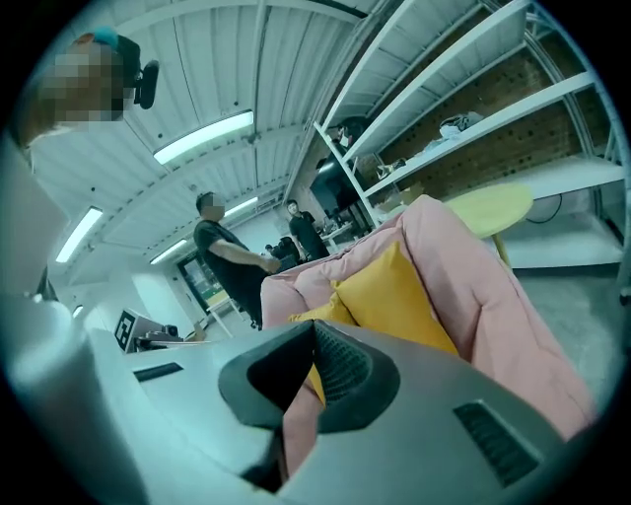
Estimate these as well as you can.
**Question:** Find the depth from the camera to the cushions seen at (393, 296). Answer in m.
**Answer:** The picture puts the cushions seen at (393, 296) at a depth of 0.3 m.

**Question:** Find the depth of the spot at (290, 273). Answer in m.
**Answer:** The picture puts the spot at (290, 273) at a depth of 0.5 m.

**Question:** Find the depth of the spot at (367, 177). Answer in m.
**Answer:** The picture puts the spot at (367, 177) at a depth of 2.1 m.

